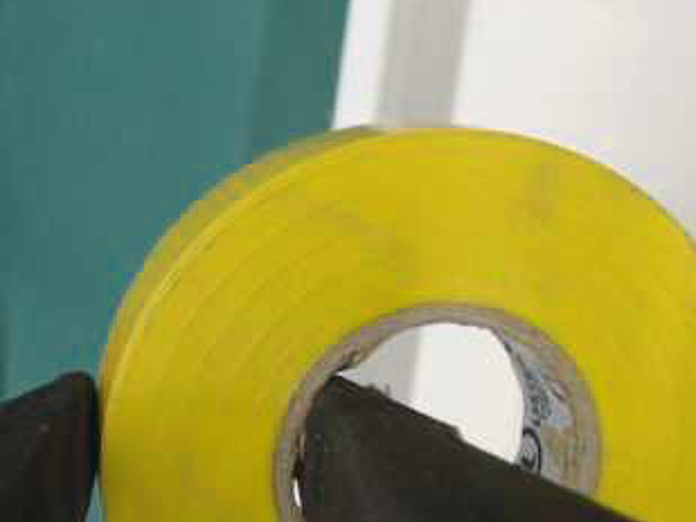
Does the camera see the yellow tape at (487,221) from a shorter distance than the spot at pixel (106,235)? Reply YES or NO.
YES
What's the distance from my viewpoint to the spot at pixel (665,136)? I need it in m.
0.408 m
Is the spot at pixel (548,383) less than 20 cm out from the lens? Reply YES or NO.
YES
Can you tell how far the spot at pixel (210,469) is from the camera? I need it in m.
0.141 m
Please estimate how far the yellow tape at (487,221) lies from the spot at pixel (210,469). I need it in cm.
3.6 cm
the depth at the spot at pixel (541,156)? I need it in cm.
14.3 cm
